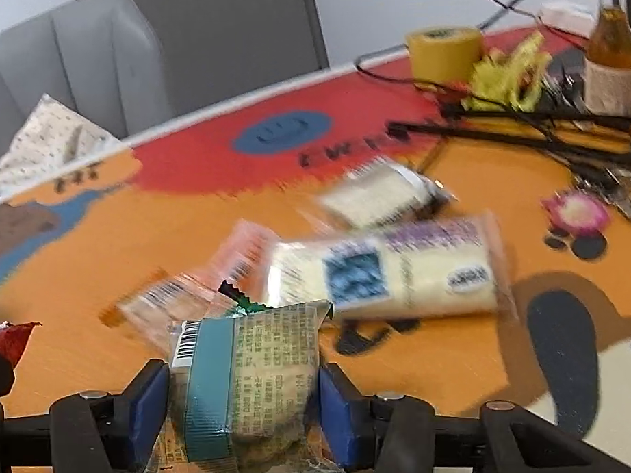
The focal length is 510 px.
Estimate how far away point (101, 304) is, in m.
0.335
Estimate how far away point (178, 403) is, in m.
0.131
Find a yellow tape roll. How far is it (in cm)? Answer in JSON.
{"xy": [443, 46], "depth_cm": 44.1}
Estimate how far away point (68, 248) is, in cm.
40.9
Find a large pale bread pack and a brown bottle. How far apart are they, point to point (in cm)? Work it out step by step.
Large pale bread pack: pixel (395, 272), depth ≈ 24.4 cm
Brown bottle: pixel (611, 59), depth ≈ 31.6 cm
Gap in the image plane ≈ 27.7 cm
Depth gap = 31.6 − 24.4 = 7.2 cm
Total distance = √(gap in the image plane² + depth gap²) = √(27.7² + 7.2²) = 28.6 cm
